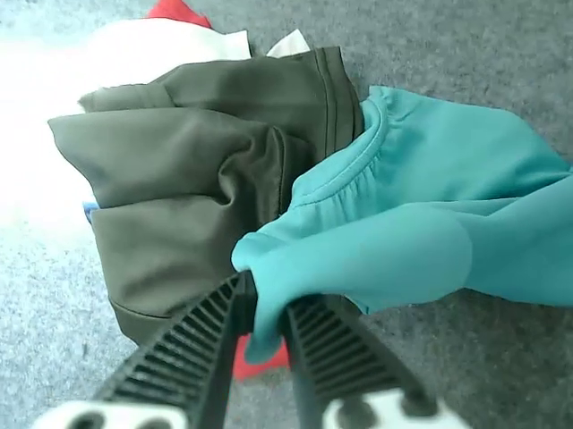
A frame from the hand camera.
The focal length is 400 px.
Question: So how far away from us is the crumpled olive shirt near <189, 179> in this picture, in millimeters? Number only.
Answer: 244

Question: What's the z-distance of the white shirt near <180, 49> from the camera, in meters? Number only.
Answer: 0.336

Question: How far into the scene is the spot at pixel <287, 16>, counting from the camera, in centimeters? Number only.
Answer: 36.2

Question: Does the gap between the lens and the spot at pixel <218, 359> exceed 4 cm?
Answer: Yes

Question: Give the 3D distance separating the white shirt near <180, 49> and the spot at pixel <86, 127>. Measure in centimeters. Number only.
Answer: 13.3

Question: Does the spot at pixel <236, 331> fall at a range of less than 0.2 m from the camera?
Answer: Yes

